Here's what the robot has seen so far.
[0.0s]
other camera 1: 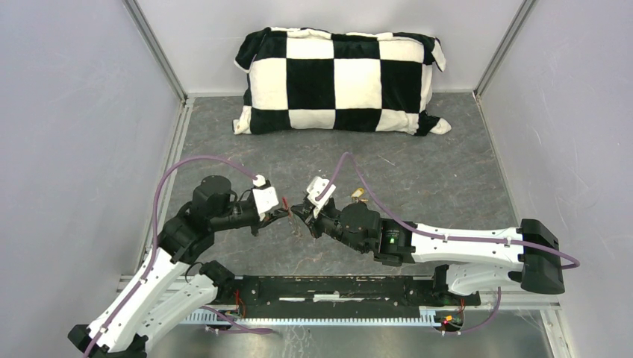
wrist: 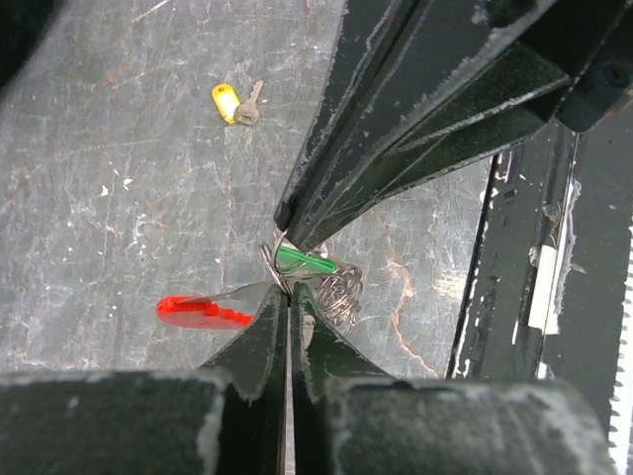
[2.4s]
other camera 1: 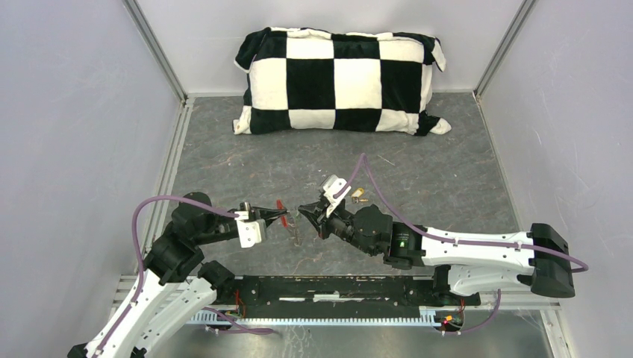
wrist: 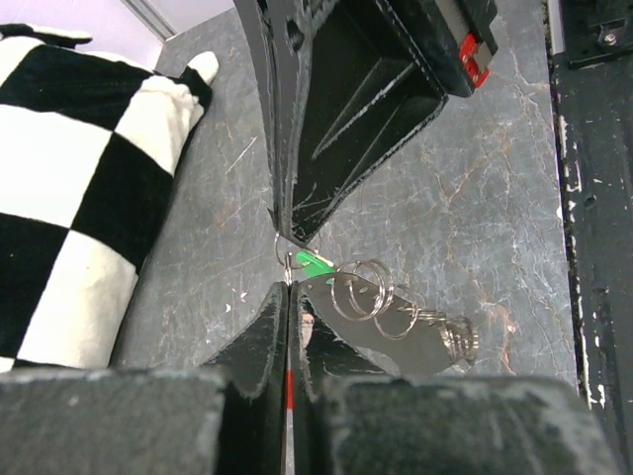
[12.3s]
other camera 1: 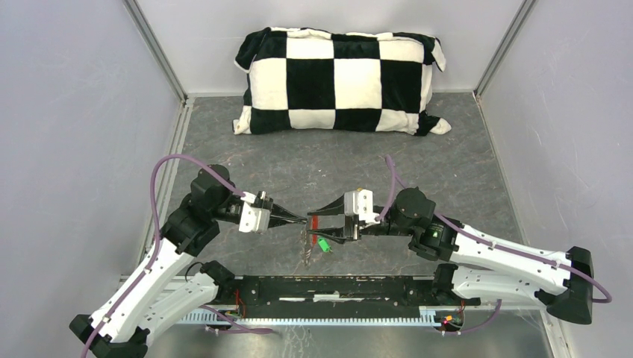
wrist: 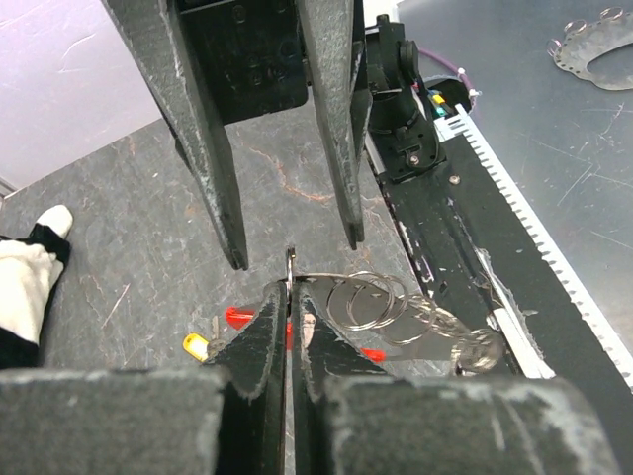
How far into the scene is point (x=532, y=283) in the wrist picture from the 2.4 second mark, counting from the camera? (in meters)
0.361 m
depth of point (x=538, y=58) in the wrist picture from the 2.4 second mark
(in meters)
0.447 m
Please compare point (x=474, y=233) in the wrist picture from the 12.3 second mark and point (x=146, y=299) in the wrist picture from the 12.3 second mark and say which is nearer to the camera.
point (x=474, y=233) in the wrist picture from the 12.3 second mark
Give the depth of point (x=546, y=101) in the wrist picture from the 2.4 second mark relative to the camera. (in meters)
0.423 m
